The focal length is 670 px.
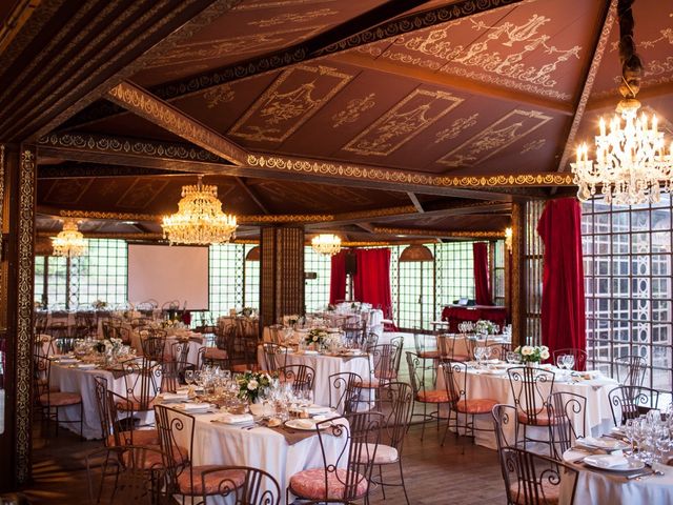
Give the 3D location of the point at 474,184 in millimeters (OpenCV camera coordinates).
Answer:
(1973, -968, 9602)

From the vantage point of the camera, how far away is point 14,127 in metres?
5.62

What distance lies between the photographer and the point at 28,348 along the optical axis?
624cm

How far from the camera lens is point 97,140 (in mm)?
6895

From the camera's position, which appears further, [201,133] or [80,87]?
[201,133]

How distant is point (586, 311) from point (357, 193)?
519 cm

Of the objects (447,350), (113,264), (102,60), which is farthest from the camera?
(113,264)

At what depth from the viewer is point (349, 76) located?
6.41 metres

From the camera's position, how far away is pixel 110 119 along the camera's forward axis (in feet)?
21.4

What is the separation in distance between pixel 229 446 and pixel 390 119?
13.5 ft

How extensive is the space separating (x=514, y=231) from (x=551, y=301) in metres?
1.39

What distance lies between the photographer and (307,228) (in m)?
17.3

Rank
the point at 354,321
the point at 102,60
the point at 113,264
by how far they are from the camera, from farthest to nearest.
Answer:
the point at 113,264, the point at 354,321, the point at 102,60

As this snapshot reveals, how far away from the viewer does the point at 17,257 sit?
6.12 metres

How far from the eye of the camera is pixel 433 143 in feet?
27.6

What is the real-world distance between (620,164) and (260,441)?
3489 mm

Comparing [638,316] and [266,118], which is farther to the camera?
[638,316]

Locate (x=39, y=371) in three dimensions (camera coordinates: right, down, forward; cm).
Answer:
(-416, 167, 942)

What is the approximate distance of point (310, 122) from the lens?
736 cm

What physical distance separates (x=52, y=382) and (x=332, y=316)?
9723 mm

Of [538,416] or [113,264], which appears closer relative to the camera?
[538,416]

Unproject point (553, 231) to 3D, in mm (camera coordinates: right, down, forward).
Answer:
(3233, -305, 10016)

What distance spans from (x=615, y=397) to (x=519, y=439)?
3.67 feet
